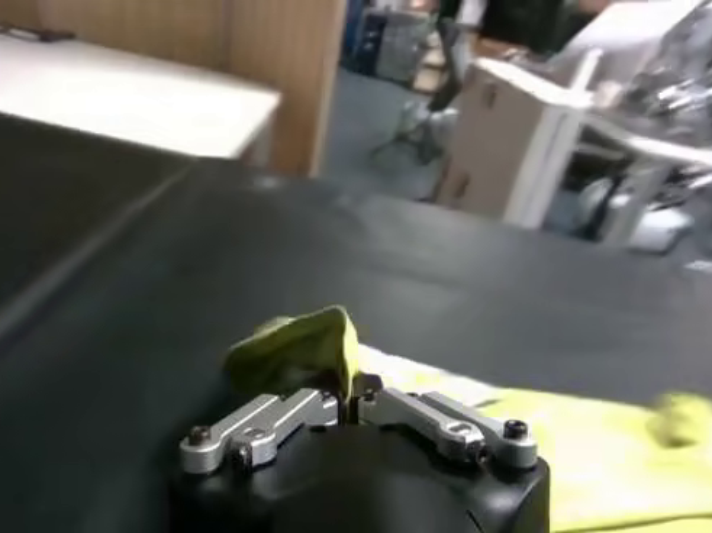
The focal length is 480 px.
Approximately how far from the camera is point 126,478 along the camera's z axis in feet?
0.836

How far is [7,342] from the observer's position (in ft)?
0.959

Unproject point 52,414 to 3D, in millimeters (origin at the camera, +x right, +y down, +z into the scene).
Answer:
(-178, 87, 266)

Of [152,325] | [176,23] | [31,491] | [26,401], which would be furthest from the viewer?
[176,23]

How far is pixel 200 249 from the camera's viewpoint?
1.524 feet

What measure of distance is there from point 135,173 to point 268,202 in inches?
6.36

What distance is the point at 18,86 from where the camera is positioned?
0.618 m

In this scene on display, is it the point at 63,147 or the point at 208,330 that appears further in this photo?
the point at 63,147

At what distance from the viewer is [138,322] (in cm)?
35.3

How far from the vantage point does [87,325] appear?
0.330m

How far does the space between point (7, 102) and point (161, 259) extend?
359 mm

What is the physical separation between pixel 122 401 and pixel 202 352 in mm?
73

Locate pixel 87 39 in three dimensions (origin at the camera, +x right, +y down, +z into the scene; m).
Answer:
(-0.592, -0.500, 1.007)

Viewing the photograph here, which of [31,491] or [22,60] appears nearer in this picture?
[31,491]

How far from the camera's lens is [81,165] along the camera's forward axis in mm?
505

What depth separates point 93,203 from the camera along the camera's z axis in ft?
1.496

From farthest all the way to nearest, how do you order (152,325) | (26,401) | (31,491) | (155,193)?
(155,193), (152,325), (26,401), (31,491)

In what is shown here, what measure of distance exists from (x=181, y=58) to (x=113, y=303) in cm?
89.7

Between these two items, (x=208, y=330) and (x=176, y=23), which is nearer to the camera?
(x=208, y=330)

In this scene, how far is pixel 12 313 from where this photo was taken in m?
0.312

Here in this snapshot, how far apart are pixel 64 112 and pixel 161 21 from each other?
53.2 centimetres

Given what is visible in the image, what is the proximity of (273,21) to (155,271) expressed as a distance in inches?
30.91

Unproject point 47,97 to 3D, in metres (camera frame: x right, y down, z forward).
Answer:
(-0.425, -0.232, 0.624)
